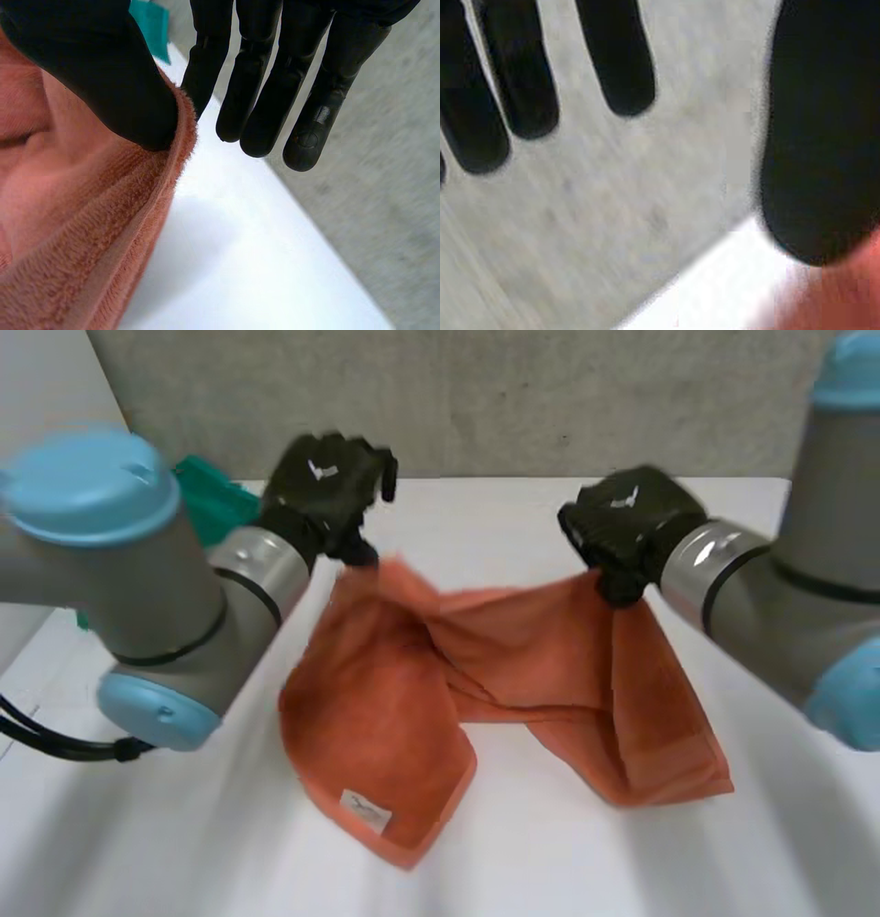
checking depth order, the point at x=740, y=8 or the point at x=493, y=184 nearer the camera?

The point at x=493, y=184

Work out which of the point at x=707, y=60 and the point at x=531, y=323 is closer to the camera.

The point at x=531, y=323

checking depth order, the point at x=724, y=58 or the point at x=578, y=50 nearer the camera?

The point at x=578, y=50

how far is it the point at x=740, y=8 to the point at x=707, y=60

About 98 millimeters

